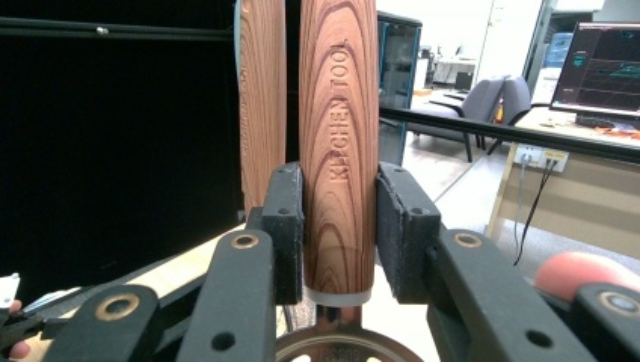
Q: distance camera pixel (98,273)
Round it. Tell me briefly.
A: Roughly 112 centimeters.
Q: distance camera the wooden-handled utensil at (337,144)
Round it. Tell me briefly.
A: Roughly 9 centimeters.
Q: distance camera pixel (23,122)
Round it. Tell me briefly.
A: Roughly 85 centimeters.
